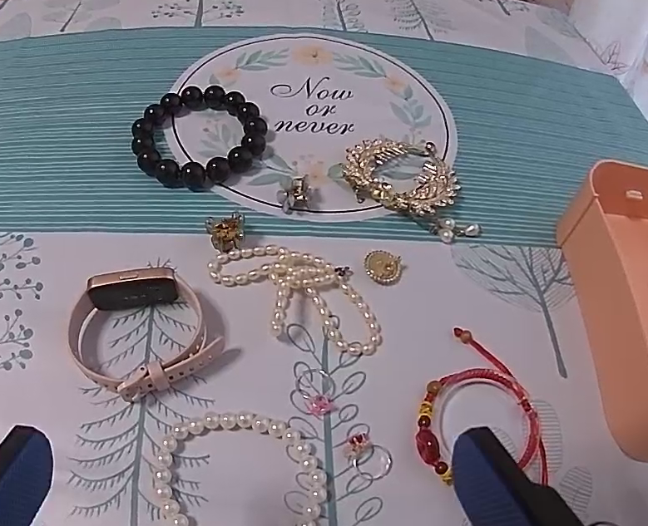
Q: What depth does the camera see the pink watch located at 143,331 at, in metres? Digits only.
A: 0.251
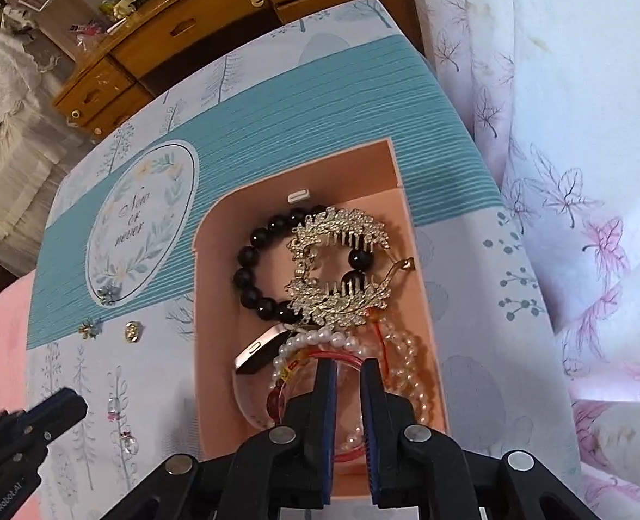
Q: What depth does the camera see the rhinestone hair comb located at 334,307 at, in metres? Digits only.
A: 0.208
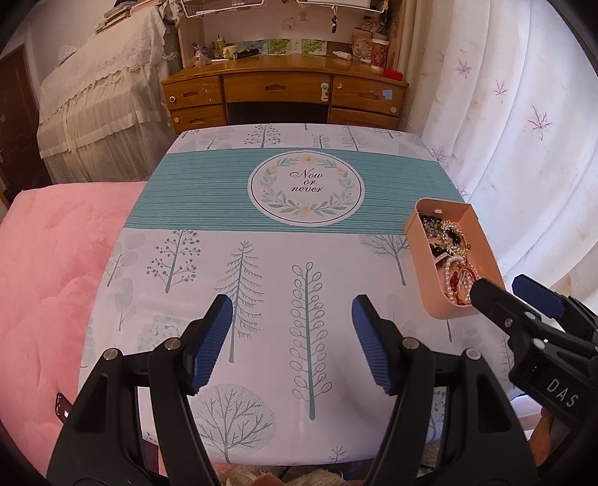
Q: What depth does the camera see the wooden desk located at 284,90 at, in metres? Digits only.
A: 1.006
